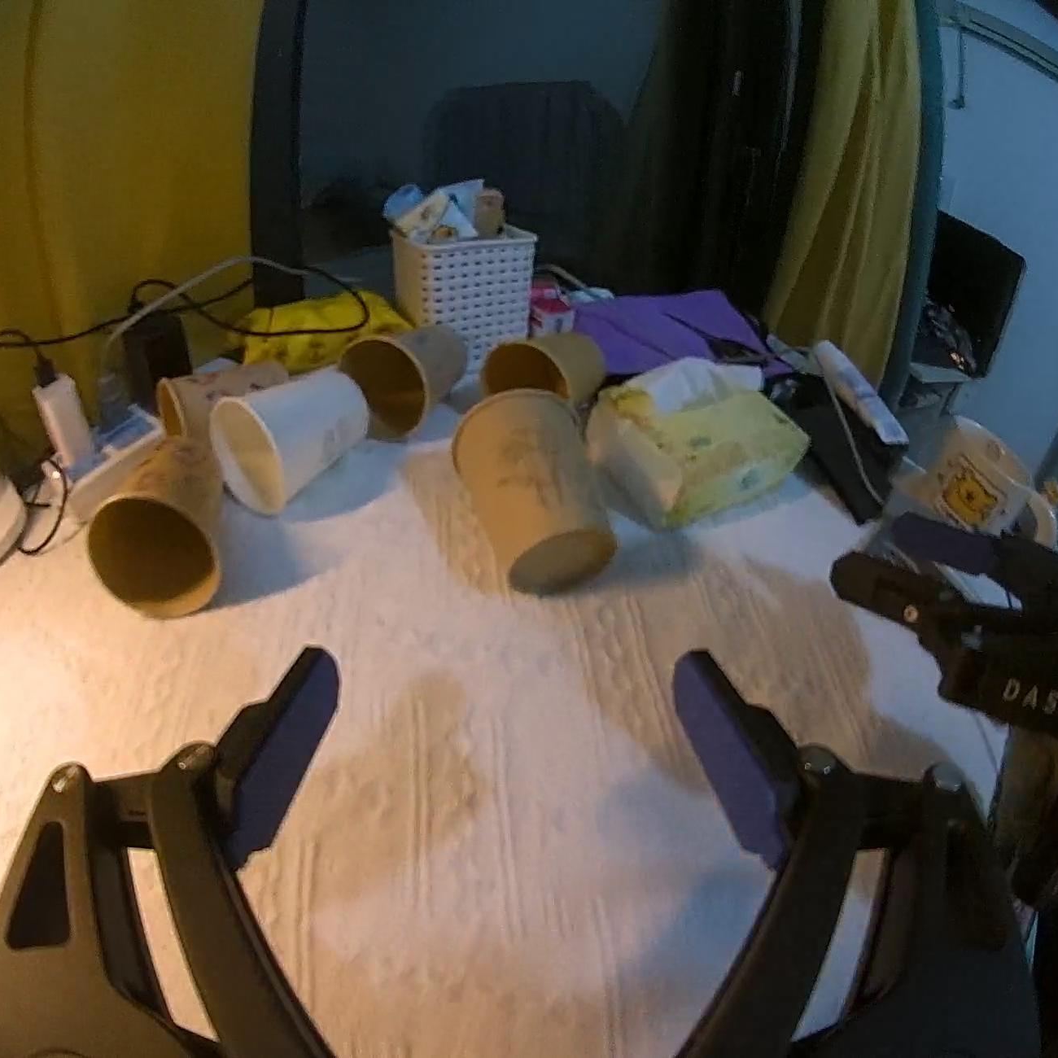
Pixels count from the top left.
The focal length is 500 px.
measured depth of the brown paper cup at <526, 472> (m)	0.22
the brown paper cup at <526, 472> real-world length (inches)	4
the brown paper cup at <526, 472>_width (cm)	6
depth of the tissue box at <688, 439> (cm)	25
